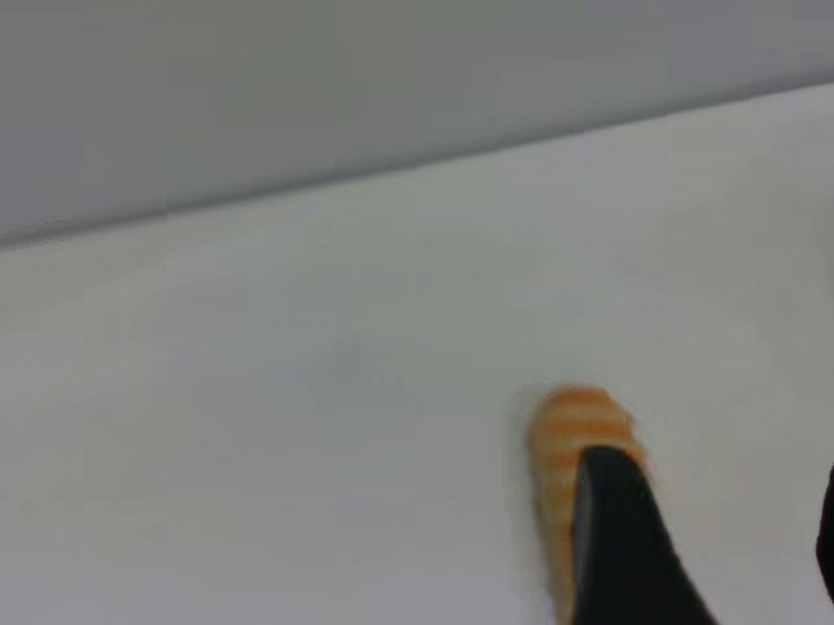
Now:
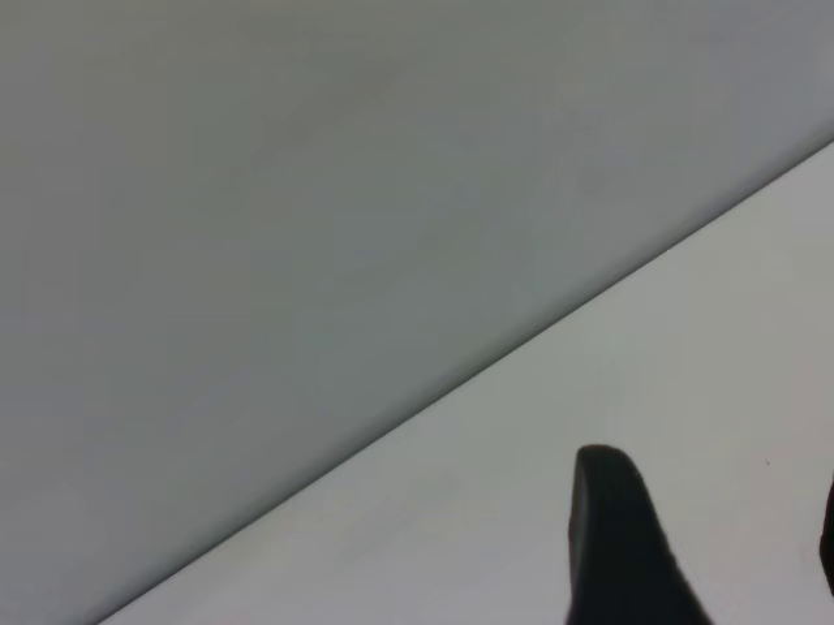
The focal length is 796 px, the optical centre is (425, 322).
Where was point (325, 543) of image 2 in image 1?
[307, 234]
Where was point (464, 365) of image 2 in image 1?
[460, 151]
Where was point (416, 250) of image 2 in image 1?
[470, 20]
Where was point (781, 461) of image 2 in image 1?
[670, 277]
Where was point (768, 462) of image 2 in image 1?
[661, 275]
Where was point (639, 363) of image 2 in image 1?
[594, 189]
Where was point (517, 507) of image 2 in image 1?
[467, 253]
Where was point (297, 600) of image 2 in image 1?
[273, 264]
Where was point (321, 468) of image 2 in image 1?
[318, 188]
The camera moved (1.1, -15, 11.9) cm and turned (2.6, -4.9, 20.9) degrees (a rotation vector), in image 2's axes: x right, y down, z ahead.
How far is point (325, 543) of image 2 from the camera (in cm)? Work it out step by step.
In image 1: (307, 234)
Lens distortion: small
Corrected for the turn = (307, 234) rotated by (-2.6, 4.9, -20.9) degrees = (358, 305)
Parallax in y = 305 - 543 = -238 px
Pixels from centre = 305 - 322 = -17 px
Depth = (focal length × move down - pixels from centre × move ahead) / parallax = (796 × (-15) - (-17) × 11.9) / (-238) = (-11940 - (-202.3)) / (-238) = -11737.7 / (-238) = 49.3 cm
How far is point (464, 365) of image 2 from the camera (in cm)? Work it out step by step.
In image 1: (460, 151)
Lens distortion: small
Corrected for the turn = (460, 151) rotated by (-2.6, 4.9, -20.9) degrees = (470, 174)
Parallax in y = 174 - 365 = -191 px
Pixels from centre = 174 - 322 = -148 px
Depth = (focal length × move down - pixels from centre × move ahead) / parallax = (796 × (-15) - (-148) × 11.9) / (-191) = (-11940 - (-1761.2)) / (-191) = -10178.8 / (-191) = 53.3 cm
